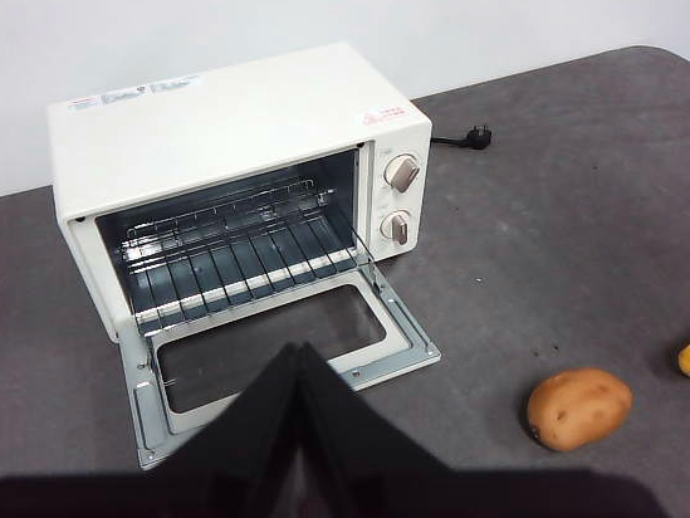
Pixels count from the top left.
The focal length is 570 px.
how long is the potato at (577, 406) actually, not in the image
Somewhere around 3.6 in.
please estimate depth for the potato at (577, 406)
The depth is 19.3 in.
